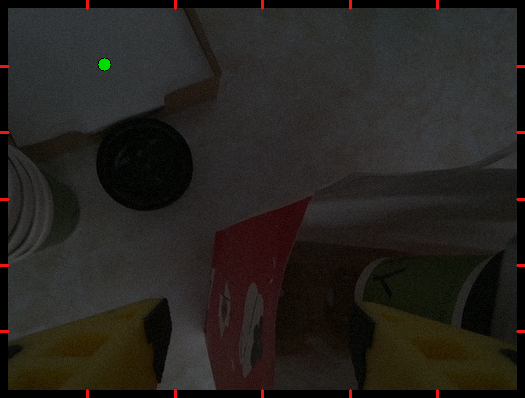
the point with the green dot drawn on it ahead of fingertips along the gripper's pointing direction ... 26.7 centimeters
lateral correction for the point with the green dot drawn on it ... Left by 15.5 centimeters
